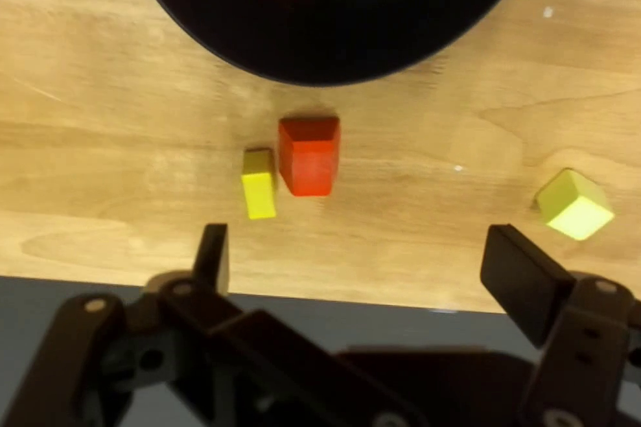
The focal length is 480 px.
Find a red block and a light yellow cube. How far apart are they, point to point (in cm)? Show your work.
Red block: pixel (309, 157), depth ≈ 28.4 cm
Light yellow cube: pixel (575, 207), depth ≈ 31.0 cm
Difference across the image ≈ 17.7 cm
Depth difference = 31.0 - 28.4 = 2.6 cm
Distance = sqrt(difference across the image^2 + depth difference^2) = sqrt(17.7^2 + 2.6^2) = 17.9 cm
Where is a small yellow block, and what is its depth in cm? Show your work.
Pixel: (258, 187)
Opposite edges: (256, 148), (260, 219)
Size in the image = sqrt((260 - 256)^2 + (219 - 148)^2) = 71 px
True size ≈ 4.7 cm
Depth = focal length * true size / size in the image = 480 * 4.7 / 71 = 31.8 cm
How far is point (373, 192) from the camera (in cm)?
34.1
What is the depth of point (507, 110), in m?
0.302
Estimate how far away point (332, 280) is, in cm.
39.7
